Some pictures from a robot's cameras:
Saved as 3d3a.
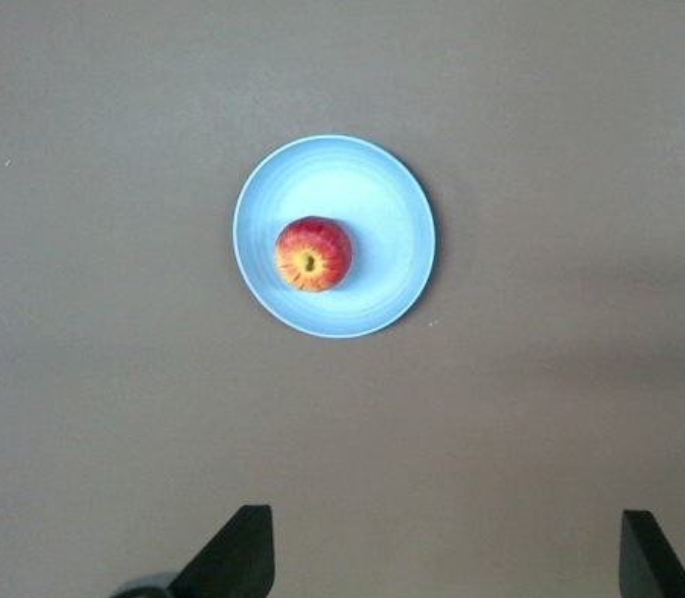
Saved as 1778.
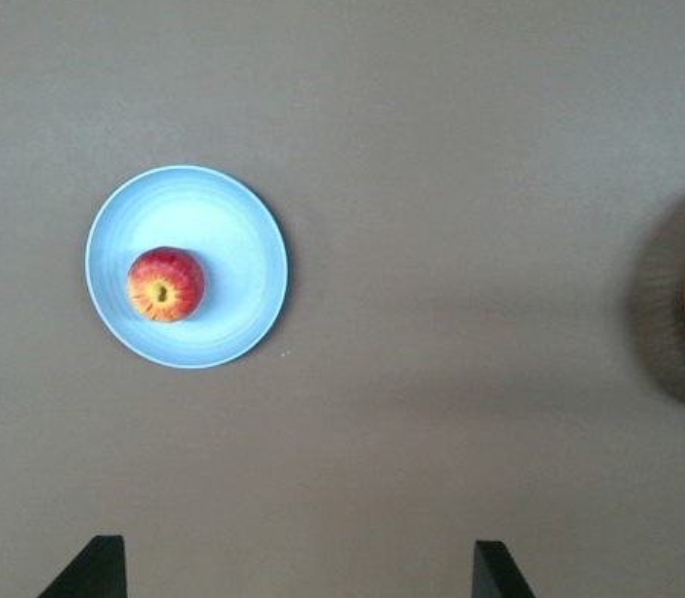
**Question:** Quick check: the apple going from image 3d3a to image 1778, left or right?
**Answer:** left

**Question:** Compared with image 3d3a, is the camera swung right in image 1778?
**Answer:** yes

